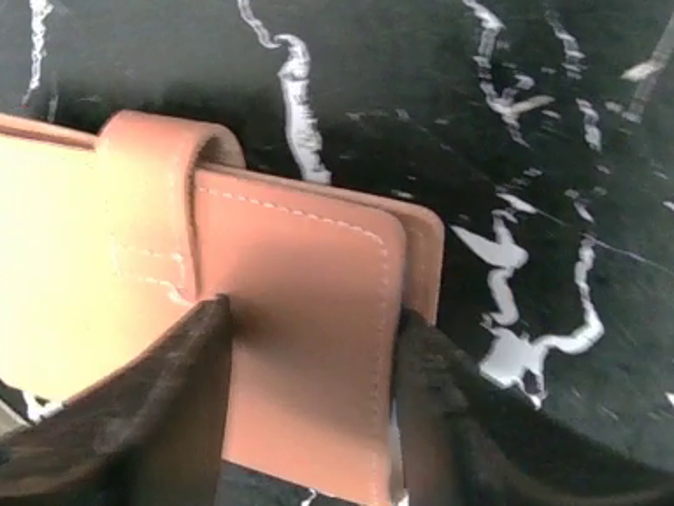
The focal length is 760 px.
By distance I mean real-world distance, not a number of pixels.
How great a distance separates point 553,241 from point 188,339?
0.066 m

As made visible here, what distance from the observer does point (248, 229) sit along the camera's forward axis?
0.427 feet

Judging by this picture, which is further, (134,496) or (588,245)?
(588,245)

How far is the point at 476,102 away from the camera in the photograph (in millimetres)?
129

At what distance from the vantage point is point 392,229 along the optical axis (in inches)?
4.80

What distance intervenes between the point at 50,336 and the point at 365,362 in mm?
73

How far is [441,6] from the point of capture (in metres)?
0.122

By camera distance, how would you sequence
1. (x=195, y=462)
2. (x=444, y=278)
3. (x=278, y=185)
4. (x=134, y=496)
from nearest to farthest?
1. (x=134, y=496)
2. (x=195, y=462)
3. (x=278, y=185)
4. (x=444, y=278)

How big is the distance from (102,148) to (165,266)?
2.4 cm

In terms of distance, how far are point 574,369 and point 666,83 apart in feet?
0.193

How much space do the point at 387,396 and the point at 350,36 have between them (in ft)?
0.211

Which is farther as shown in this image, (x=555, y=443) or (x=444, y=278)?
(x=444, y=278)

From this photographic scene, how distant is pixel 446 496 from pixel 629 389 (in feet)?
0.242

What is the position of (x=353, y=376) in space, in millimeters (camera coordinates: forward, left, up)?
(138, -3, -22)

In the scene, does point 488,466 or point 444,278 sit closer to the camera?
point 488,466

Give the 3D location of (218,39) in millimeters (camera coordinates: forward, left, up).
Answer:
(141, 22, 40)

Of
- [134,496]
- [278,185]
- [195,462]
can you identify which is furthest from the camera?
[278,185]

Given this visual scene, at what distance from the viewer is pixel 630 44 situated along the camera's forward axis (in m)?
0.115

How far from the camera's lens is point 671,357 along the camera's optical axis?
0.457 ft

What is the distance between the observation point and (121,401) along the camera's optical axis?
0.308ft

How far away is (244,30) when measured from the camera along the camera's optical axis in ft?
0.453

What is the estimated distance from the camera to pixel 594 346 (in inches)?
5.68

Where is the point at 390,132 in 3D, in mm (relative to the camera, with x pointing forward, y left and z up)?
(138, -10, 22)
